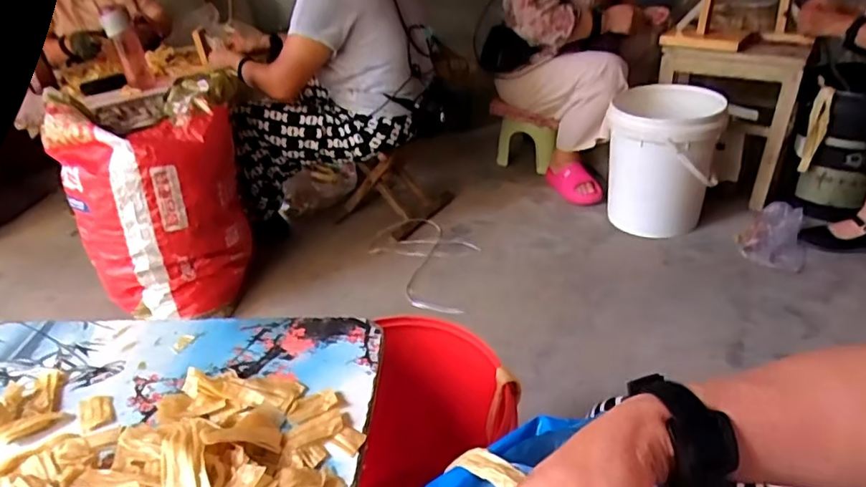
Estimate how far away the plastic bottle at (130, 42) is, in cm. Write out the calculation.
Endpoints: (109, 6), (146, 89)
Physical span ≈ 22.7 cm
Span in the image = sqrt((146 - 109)^2 + (89 - 6)^2) = 91 px
Focal length ≈ 550 px
Distance from the camera = focal length * physical span / span in the image = 550 * 22.7 / 91 = 137.2 cm
